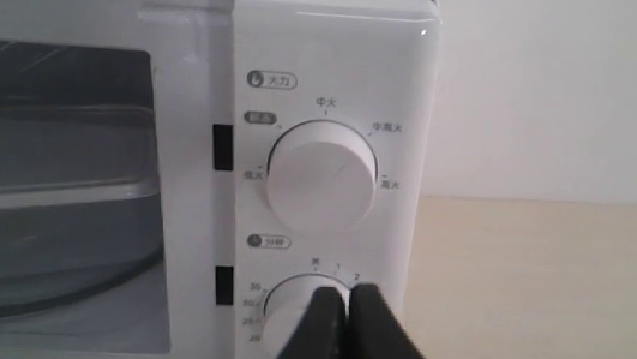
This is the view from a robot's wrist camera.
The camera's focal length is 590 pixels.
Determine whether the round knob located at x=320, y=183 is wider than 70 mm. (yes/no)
no
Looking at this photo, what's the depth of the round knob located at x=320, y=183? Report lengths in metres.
0.232 m
